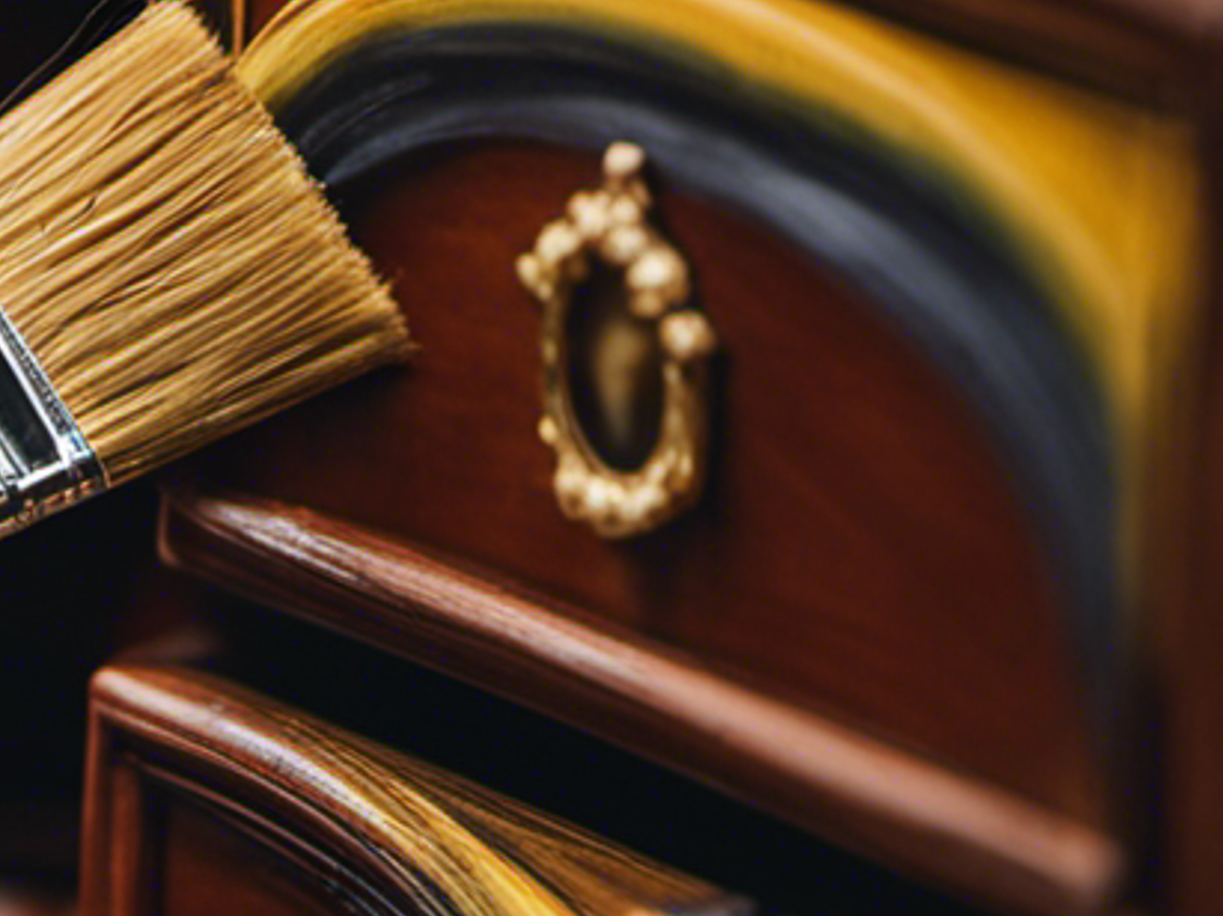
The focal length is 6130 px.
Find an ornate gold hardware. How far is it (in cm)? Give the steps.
Pixel: (620, 358)
Endpoints: (605, 147), (635, 530)
Apparent size = sqrt((635 - 605)**2 + (530 - 147)**2) = 384 px
Physical size ~ 4.3 cm
Distance = focal length * physical size / apparent size = 6130 * 4.3 / 384 = 68.6 cm
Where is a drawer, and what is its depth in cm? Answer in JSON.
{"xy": [718, 272], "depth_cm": 66.8}
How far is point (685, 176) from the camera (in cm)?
67.0
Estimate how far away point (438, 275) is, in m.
0.704
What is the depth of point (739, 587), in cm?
67.2
